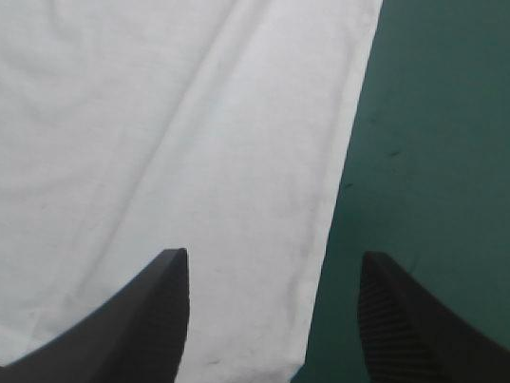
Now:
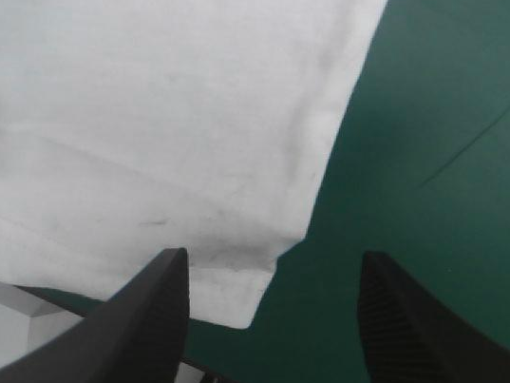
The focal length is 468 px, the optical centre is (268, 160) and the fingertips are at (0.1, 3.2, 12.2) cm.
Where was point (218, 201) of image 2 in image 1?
[249, 344]
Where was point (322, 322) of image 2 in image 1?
out of view
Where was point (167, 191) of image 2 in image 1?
[219, 341]
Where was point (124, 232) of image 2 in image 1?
[194, 371]
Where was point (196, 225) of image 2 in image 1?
[237, 361]
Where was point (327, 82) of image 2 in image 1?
[306, 264]
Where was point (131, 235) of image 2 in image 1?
[199, 372]
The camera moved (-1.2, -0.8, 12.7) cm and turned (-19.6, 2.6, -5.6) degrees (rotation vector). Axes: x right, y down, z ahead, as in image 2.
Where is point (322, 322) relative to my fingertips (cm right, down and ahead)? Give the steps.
Match in image 1: out of view, so can't triangulate
Depth by eye ~ 18.6 cm
Right of the camera = (x - centre x) * depth / focal length = (322 - 268) * 18.6 / 468 = 2.1 cm
Down from the camera = (y - centre y) * depth / focal length = (322 - 160) * 18.6 / 468 = 6.4 cm
From the fingertips = (right, down, depth) - fingertips = (2.1, 6.4, 18.6) - (0.1, 3.2, 12.2) = (2.0, 3.2, 6.4) cm
Between the fingers? no
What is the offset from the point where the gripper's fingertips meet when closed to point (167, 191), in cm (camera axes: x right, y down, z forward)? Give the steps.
Match in image 1: (219, 341)
Lens distortion: small
Without the rotation = (219, 341) rotated by (19.6, -2.6, 5.6) degrees = (192, 167)
Shift in x = 192 - 167 = 25 px
Pixels from centre = 192 - 268 = -76 px
Depth = (focal length * move right - pixels from centre * move ahead) / shift = (468 * (-1.2) - (-76) * 12.7) / 25 = (-561.6 - (-965.2)) / 25 = 403.6 / 25 = 16.1 cm
Right of the camera = (x - centre x) * depth / focal length = (167 - 268) * 16.1 / 468 = -3.5 cm
Down from the camera = (y - centre y) * depth / focal length = (191 - 160) * 16.1 / 468 = 1.1 cm
From the fingertips = (right, down, depth) - fingertips = (-3.5, 1.1, 16.1) - (0.1, 3.2, 12.2) = (-3.6, -2.1, 3.9) cm
Between the fingers? no
